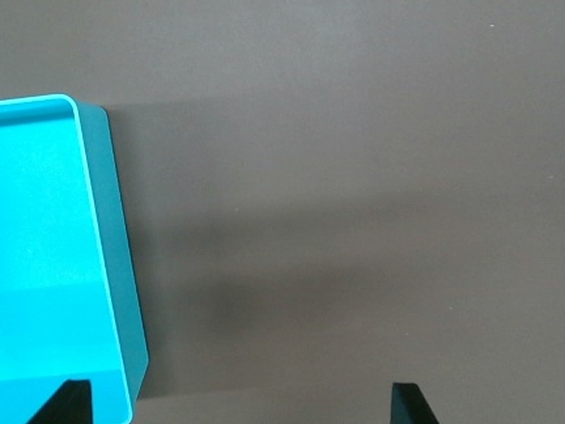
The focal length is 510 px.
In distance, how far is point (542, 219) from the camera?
1.799 ft

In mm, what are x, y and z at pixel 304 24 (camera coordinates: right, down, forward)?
(21, -187, 499)

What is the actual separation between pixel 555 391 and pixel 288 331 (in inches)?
12.67

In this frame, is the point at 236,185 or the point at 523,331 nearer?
the point at 236,185

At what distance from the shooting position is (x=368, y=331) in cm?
57.7

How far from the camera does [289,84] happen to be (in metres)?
0.51

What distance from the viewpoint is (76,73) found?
50.8cm

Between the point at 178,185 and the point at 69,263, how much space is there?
14.8cm

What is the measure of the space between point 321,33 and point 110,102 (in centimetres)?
22.5

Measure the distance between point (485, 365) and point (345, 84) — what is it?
14.12 inches

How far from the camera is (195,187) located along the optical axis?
1.759 feet

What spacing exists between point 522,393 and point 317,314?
26.2 cm

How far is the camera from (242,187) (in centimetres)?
53.7

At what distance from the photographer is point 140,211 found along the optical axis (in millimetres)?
541

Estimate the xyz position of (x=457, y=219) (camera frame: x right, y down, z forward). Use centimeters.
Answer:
(18.8, 0.7, 54.8)

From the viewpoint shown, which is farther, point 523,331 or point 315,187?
point 523,331

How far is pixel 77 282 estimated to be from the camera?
0.55 metres

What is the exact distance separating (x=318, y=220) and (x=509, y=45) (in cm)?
26.2

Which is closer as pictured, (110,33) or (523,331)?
(110,33)

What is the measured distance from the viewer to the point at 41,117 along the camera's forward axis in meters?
0.51

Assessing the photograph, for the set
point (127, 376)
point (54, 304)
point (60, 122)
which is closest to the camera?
point (127, 376)

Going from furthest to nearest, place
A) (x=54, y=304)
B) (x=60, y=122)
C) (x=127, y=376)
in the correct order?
(x=54, y=304), (x=60, y=122), (x=127, y=376)

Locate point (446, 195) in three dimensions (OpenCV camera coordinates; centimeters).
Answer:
(17.5, -1.8, 54.1)
